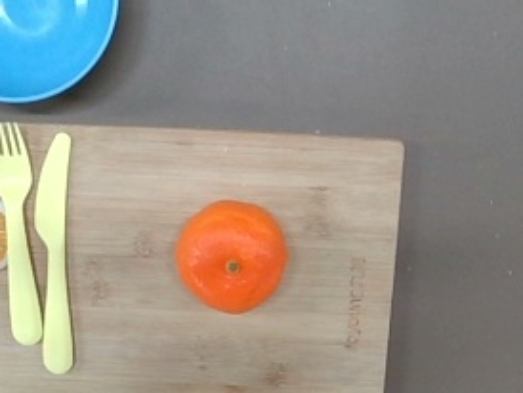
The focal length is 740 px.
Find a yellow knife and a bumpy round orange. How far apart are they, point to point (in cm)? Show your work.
Yellow knife: at (54, 172), depth ~ 51.7 cm
Bumpy round orange: at (233, 254), depth ~ 47.0 cm
Offset in the image plane ~ 13.9 cm
Depth offset = 51.7 - 47.0 = 4.7 cm
Total distance = sqrt(offset in the image plane**2 + depth offset**2) = sqrt(13.9**2 + 4.7**2) = 14.7 cm
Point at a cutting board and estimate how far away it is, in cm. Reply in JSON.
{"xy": [174, 374], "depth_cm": 54.9}
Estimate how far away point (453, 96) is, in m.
0.522
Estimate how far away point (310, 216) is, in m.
0.526
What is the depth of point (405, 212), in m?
0.537
